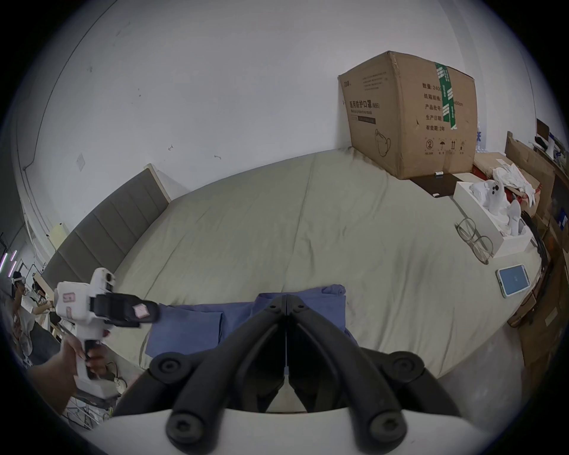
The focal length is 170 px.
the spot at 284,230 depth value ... 19.1 inches
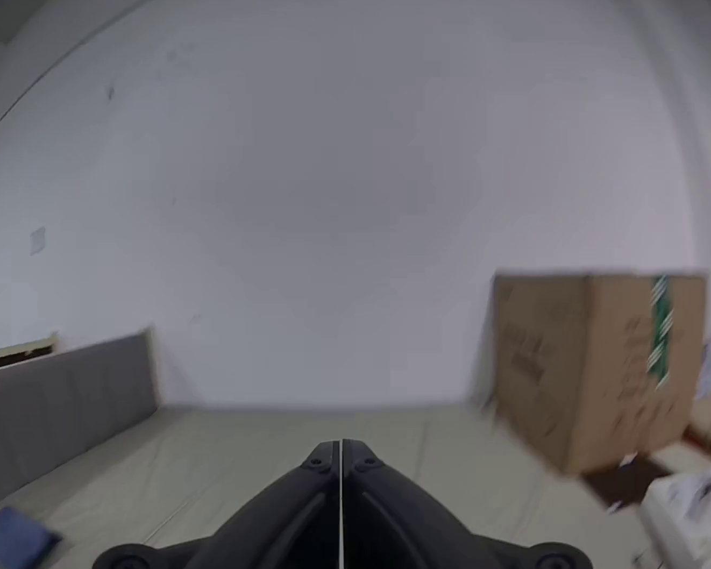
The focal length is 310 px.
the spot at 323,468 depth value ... 3.2 inches
